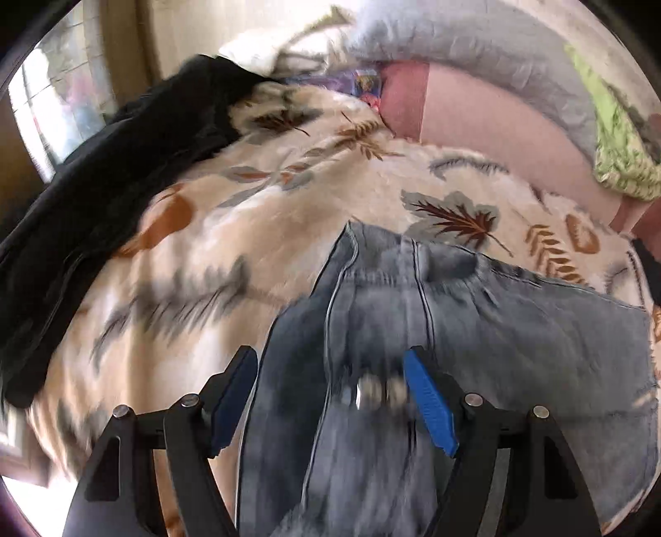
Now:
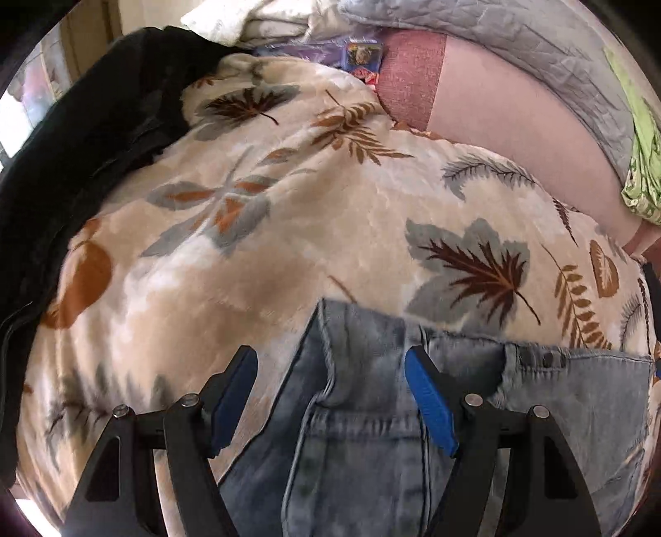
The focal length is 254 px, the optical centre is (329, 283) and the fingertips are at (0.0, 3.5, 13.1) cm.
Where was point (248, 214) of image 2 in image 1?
[299, 178]
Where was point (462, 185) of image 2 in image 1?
[444, 172]
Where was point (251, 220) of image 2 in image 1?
[302, 181]
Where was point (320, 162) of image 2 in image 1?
[342, 156]
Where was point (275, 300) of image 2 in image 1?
[319, 222]
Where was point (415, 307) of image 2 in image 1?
[408, 234]
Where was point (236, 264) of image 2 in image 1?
[296, 199]
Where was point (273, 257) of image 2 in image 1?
[317, 200]
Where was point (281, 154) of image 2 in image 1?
[315, 151]
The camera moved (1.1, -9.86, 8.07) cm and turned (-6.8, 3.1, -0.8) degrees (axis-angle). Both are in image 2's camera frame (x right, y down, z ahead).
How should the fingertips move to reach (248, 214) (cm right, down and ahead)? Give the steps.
Match in image 1: (299, 178)
Lens distortion: too large to triangulate
Estimated depth ≈ 15.9 cm
Right of the camera ≈ -5.4 cm
Down from the camera ≈ -4.6 cm
Offset = (right, down, depth) - fingertips = (-5.4, -4.6, 15.9) - (0.0, 3.5, 13.1) = (-5.4, -8.1, 2.8) cm
Between the fingers? no
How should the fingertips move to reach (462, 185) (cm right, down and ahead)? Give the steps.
Match in image 1: (444, 172)
Lens distortion: too large to triangulate
Estimated depth ≈ 24.6 cm
Right of the camera ≈ 15.2 cm
Down from the camera ≈ -11.3 cm
Offset = (right, down, depth) - fingertips = (15.2, -11.3, 24.6) - (0.0, 3.5, 13.1) = (15.2, -14.8, 11.5) cm
Between the fingers? no
